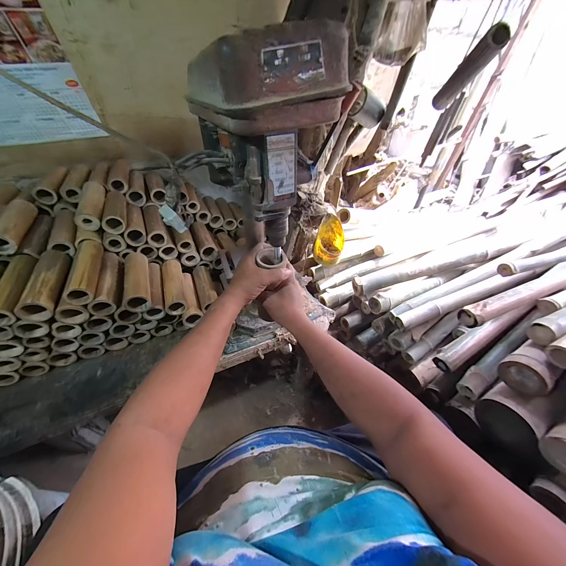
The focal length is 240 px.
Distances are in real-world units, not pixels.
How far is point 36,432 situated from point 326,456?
0.621m

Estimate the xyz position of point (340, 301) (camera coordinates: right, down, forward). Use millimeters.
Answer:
(220, 69, 915)

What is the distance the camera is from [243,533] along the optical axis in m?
0.262

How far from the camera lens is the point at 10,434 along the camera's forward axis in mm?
513

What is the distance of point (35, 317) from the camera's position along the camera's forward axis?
0.502 meters

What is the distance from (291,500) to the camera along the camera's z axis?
0.283 meters

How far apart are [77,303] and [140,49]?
25.73 inches

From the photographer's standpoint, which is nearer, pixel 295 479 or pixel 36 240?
pixel 295 479

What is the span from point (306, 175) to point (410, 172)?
188.7 centimetres

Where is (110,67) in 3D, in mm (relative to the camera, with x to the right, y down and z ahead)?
(-456, -570, 639)

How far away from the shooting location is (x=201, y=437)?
97.4cm

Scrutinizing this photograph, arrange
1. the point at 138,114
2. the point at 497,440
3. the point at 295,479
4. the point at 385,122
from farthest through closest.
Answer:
the point at 138,114
the point at 385,122
the point at 497,440
the point at 295,479

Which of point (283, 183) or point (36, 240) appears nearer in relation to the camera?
point (283, 183)

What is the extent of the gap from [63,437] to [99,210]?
2.473 ft

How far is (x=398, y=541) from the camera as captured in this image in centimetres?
20.1

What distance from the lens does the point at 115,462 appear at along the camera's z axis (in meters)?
0.235

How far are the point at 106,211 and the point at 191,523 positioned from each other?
67.8 centimetres

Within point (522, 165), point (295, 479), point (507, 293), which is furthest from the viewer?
point (522, 165)

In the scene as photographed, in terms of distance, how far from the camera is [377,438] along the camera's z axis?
353 mm

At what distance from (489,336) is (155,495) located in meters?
0.786

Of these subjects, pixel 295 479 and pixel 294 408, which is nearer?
pixel 295 479

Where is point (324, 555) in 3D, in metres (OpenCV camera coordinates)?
(0.037, 0.245, 0.217)

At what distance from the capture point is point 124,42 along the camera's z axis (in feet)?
1.978
